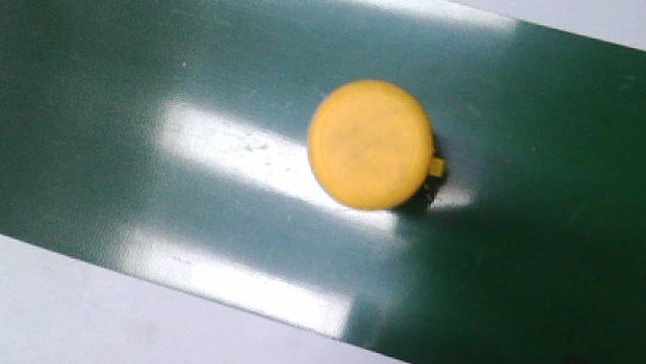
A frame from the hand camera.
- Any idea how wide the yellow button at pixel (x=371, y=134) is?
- about 3.5 centimeters
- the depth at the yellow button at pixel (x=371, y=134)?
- about 16.1 centimeters
